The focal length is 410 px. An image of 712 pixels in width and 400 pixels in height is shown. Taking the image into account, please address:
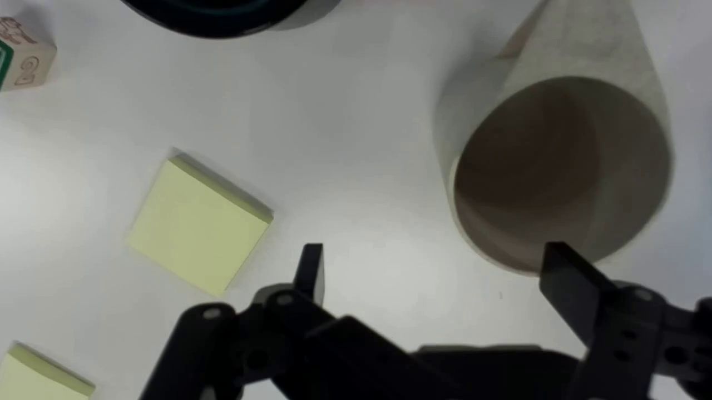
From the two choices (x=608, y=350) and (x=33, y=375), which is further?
(x=33, y=375)

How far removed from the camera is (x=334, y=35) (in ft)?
0.766

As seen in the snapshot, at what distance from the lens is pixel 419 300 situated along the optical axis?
11.87 inches

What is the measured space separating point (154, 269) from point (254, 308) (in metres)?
0.231

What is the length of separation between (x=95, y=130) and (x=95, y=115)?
10 mm

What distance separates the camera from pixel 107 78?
0.257 m

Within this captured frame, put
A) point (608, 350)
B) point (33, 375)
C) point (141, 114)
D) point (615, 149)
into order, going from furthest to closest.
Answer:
1. point (33, 375)
2. point (141, 114)
3. point (615, 149)
4. point (608, 350)

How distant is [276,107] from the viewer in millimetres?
253

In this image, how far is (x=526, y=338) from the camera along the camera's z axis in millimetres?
306

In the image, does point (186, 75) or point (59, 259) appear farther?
point (59, 259)

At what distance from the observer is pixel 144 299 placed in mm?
326

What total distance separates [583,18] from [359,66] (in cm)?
13.0

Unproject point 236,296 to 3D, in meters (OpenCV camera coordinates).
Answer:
(-0.095, 0.073, 0.316)

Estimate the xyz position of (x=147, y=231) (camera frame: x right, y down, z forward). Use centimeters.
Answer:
(-14.8, 2.0, 28.6)

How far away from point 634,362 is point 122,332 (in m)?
0.371

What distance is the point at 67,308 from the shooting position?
1.106 feet

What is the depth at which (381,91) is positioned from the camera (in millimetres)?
244

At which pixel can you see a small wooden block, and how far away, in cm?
(28, 64), 24.3 cm
